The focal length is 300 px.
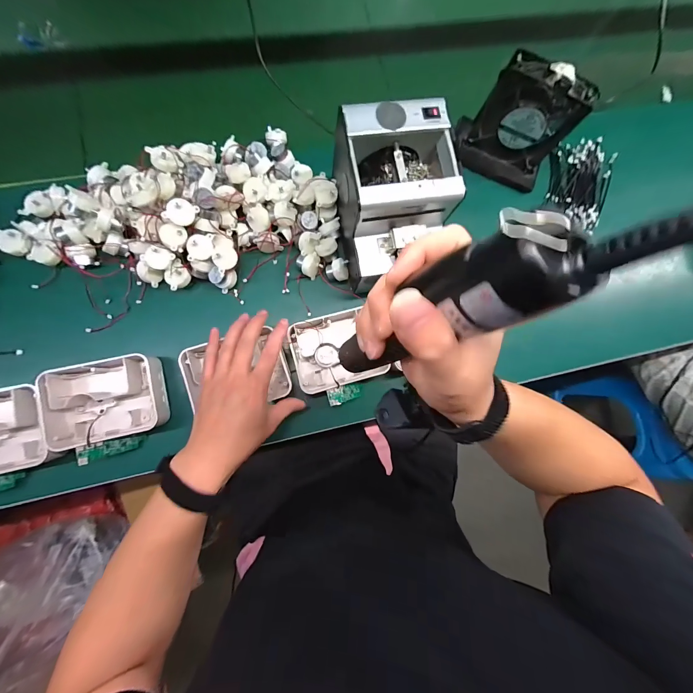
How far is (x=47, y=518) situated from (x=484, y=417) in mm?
1085

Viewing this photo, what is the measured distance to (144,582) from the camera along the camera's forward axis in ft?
0.903

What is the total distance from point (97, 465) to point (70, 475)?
30mm

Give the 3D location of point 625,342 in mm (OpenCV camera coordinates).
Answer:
(478, -7, 506)

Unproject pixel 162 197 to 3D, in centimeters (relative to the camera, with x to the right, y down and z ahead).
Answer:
(-24.3, -19.7, 39.1)

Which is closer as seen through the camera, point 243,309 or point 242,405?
point 242,405

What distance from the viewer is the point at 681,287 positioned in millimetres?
510

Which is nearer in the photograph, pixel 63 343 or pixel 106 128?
pixel 63 343

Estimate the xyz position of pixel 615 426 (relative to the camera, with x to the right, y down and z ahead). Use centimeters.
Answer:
(108.3, 32.3, 119.0)

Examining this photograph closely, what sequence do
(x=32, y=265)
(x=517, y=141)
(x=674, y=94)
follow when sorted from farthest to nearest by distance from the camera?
(x=674, y=94) > (x=517, y=141) > (x=32, y=265)

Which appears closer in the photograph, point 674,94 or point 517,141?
point 517,141

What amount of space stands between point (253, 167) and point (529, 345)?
0.576 meters

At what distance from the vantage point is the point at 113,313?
1.367 ft

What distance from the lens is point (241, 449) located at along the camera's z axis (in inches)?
11.97

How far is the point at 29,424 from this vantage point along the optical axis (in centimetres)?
36.6

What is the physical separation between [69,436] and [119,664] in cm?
25.7

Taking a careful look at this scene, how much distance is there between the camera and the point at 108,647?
0.257 meters

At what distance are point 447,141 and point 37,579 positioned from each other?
106.3 cm

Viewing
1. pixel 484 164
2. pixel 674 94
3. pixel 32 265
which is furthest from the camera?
pixel 674 94

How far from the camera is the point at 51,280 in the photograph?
408mm

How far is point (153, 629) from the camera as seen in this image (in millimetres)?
276

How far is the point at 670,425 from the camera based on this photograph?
73.3cm

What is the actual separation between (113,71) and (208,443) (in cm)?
62.9
